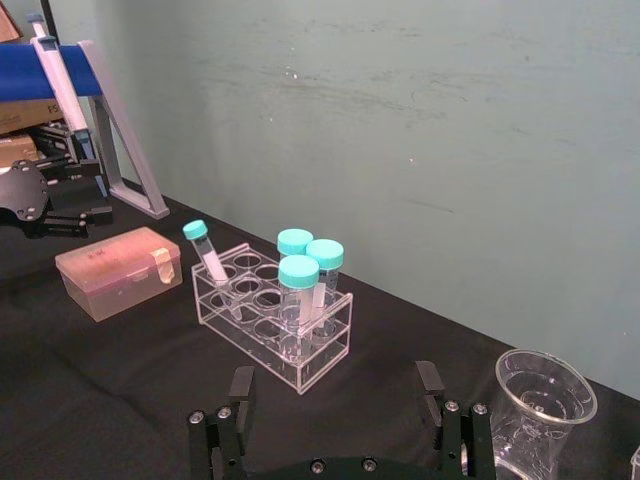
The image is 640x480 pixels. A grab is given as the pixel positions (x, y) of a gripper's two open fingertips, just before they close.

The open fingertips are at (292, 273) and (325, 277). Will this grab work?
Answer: No

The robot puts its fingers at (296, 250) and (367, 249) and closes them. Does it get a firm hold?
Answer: No

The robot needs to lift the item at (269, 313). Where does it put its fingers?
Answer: [[264, 262], [342, 290]]

